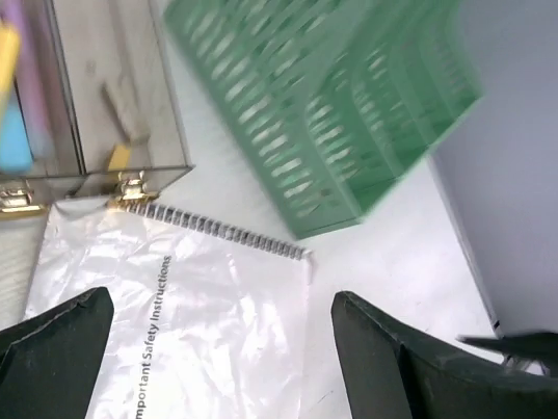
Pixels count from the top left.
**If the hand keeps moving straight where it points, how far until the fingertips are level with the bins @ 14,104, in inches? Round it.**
~7 inches

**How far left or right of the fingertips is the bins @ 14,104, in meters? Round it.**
Left 0.15 meters

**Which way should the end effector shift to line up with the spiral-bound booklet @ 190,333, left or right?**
Left

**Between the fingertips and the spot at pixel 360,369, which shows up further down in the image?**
The spot at pixel 360,369

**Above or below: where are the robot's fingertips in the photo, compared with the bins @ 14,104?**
Below

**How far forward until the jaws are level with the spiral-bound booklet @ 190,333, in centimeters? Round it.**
~8 centimeters

